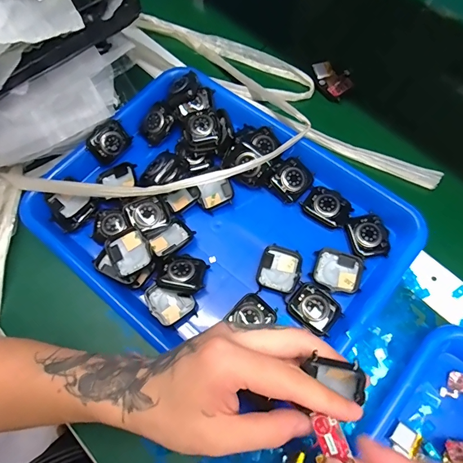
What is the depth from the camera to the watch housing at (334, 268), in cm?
35.1
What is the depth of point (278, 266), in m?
0.348
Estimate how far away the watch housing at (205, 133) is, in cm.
39.7
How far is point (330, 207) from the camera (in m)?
0.368
